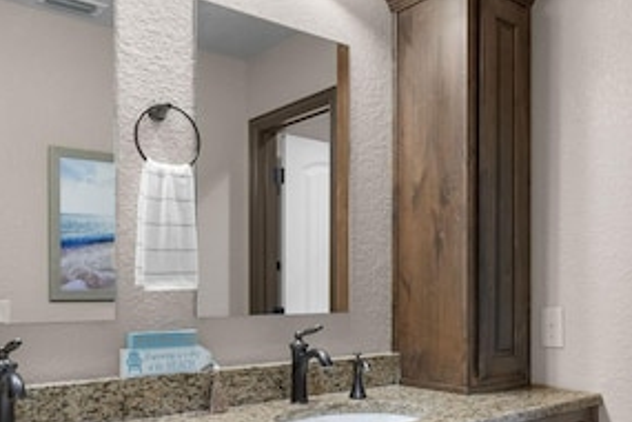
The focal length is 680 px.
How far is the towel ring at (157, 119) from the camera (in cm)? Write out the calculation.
Opposite edges: (131, 135), (201, 135)
Actual size ≈ 18.1 cm
Size in pixels = 201 − 131 = 70 px
Depth = focal length × actual size ÷ size in pixels = 680 × 18.1 ÷ 70 = 175.8 cm
